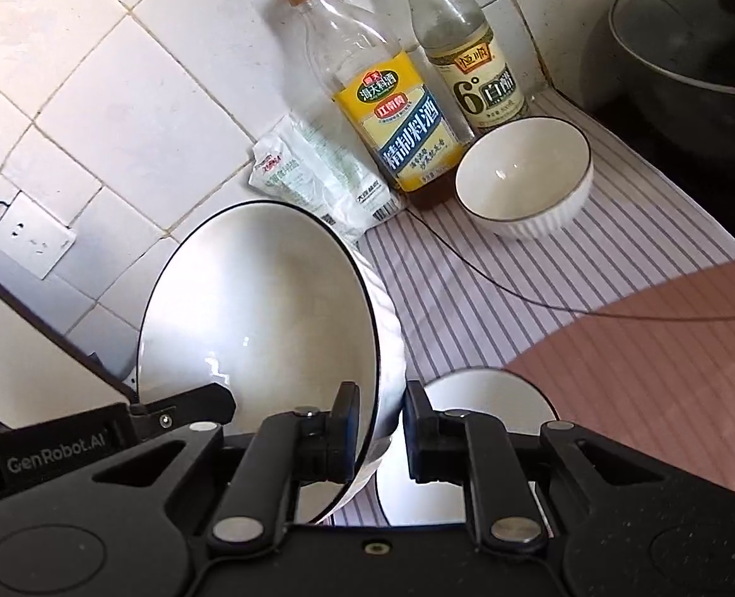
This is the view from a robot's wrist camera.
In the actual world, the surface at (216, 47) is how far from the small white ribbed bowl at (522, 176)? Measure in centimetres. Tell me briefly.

Close to 29.6 centimetres.

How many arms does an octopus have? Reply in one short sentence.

An octopus has eight arms.

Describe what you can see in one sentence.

A gripper is holding a large bowl tilted on its side above a striped surface, with smaller bowls, two labelled bottles and a crumpled plastic packet near a tiled wall.

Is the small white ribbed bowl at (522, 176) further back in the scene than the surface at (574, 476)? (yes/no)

yes

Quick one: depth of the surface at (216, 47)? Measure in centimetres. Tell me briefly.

About 36.4 centimetres.

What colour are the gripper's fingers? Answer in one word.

Black

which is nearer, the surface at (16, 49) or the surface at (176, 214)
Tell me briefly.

Should be the surface at (16, 49).

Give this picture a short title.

Gripper lifting a bowl in a kitchen

